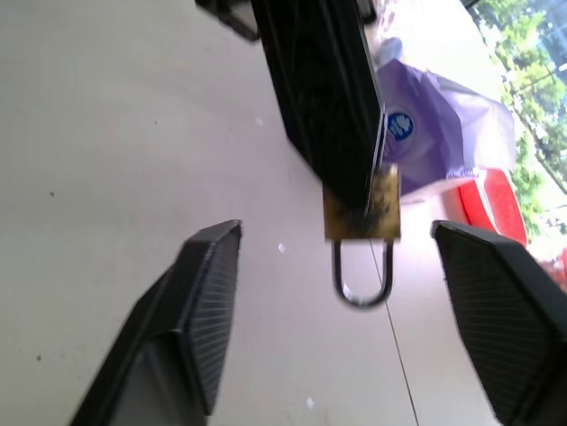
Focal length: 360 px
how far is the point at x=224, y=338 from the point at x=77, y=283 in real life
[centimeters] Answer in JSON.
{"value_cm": 10.0}
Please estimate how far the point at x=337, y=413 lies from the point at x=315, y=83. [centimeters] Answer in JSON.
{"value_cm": 20.2}
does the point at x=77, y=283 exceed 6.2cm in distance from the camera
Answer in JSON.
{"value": true}
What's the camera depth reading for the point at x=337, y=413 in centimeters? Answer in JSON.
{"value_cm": 21.9}
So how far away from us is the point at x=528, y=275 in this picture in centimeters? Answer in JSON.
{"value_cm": 6.7}
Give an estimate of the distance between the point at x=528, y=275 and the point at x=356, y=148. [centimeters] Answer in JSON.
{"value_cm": 5.2}
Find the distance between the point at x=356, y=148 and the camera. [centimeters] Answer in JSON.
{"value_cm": 10.0}
